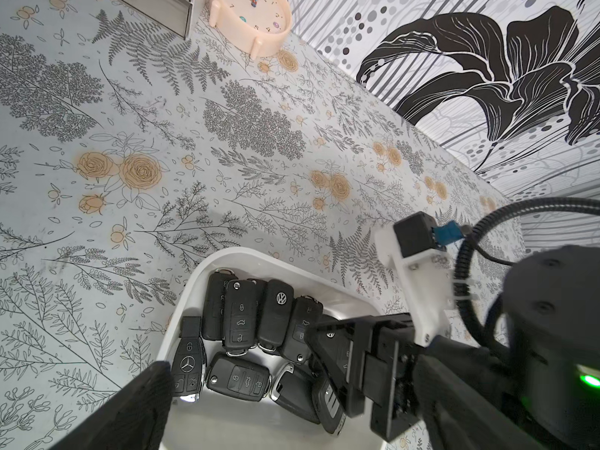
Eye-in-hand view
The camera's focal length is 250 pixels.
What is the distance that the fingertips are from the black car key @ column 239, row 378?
7.7 inches

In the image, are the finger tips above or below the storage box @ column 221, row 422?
above

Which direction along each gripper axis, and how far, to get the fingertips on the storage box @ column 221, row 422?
2.7 inches left; 7.7 inches down; 3.3 inches forward

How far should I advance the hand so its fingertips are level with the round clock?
15.8 inches

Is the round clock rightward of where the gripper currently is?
no

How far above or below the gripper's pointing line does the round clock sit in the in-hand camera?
6.7 inches up

